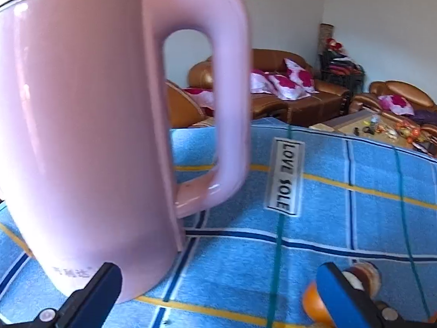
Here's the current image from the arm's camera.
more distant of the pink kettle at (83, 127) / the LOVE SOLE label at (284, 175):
LOVE SOLE label
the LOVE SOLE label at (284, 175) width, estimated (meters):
0.037
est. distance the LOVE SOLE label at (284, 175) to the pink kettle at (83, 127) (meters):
0.205
